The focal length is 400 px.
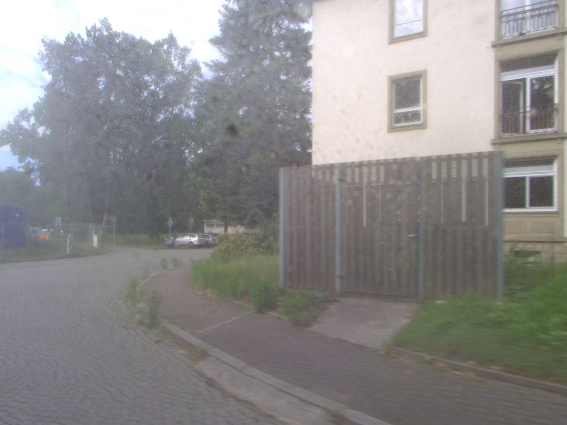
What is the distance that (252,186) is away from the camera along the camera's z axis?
19855 millimetres

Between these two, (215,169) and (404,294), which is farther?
(215,169)

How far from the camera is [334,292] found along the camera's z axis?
7.78 m

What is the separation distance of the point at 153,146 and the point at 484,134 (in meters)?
38.3

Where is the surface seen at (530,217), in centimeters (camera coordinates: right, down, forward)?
(884, 19, 1447)

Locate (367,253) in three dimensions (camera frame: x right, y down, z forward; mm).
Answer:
(1572, 742, 7475)

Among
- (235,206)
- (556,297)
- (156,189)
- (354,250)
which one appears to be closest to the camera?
(556,297)

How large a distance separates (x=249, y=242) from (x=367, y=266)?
9.25 m

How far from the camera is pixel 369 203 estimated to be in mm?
7516

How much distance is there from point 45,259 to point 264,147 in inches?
530

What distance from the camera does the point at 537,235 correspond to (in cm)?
1437

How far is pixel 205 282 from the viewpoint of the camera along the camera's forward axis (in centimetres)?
1000

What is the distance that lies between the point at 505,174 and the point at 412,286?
91.5 inches

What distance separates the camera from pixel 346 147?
1774 cm

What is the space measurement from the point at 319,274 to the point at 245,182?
1280 cm

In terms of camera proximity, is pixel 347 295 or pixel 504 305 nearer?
pixel 504 305

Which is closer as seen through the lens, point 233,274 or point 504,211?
point 504,211

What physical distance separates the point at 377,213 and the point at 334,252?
1.10 metres

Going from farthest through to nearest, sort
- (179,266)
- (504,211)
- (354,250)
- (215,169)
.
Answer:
(215,169), (179,266), (354,250), (504,211)

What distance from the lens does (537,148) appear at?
14.5m

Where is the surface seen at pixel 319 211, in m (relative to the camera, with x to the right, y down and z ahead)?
(0.72, -0.02, 8.00)

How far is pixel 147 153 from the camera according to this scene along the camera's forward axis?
39.4 metres

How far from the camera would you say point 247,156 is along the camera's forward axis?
1964 centimetres
